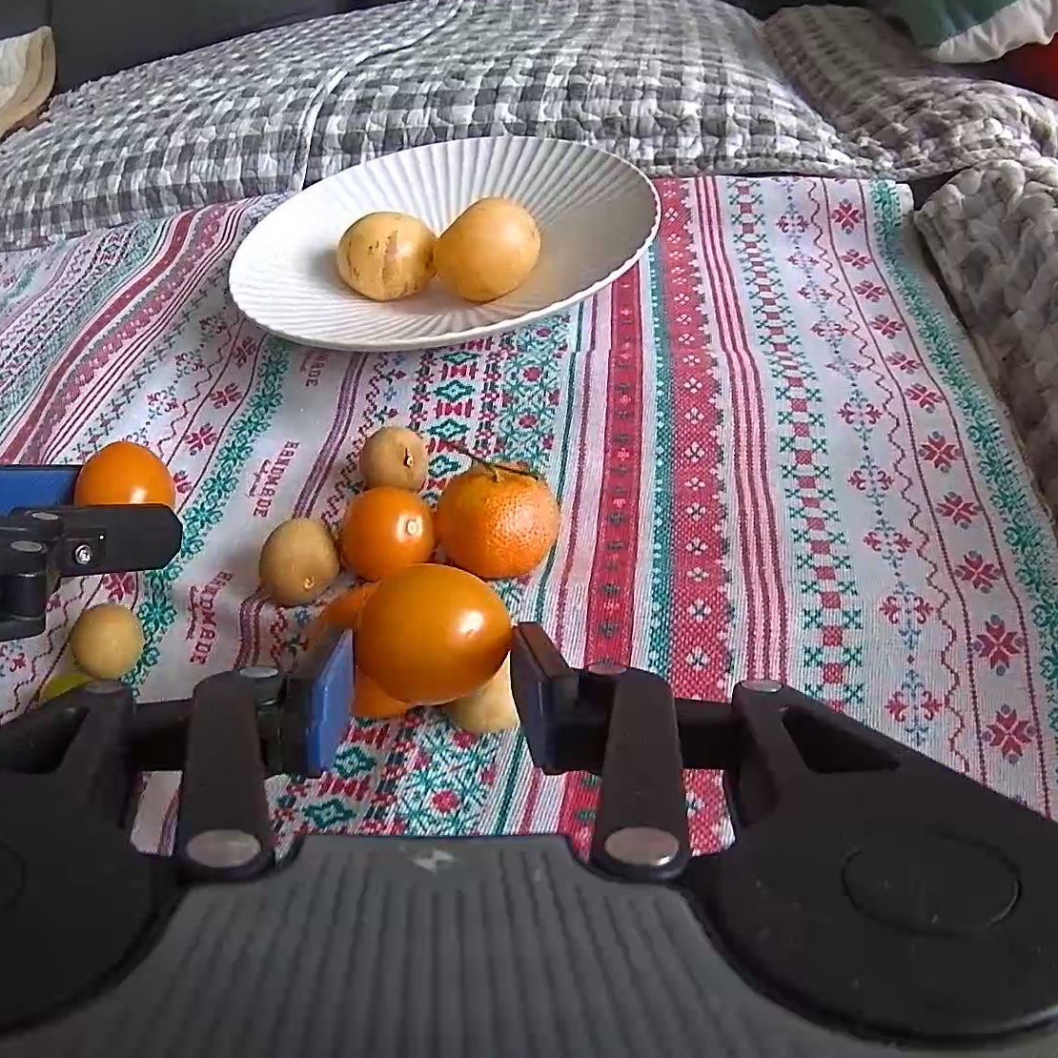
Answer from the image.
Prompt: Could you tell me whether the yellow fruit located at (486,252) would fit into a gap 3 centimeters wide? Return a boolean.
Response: False

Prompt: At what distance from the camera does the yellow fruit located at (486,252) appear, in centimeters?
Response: About 30.4 centimeters.

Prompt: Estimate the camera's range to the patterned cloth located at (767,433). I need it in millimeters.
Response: I'd say 237 millimeters.

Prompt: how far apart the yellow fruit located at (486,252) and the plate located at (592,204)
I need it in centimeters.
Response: Best guess: 7.4 centimeters.

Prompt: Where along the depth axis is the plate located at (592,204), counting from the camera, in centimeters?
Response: It's roughly 33.4 centimeters from the lens.

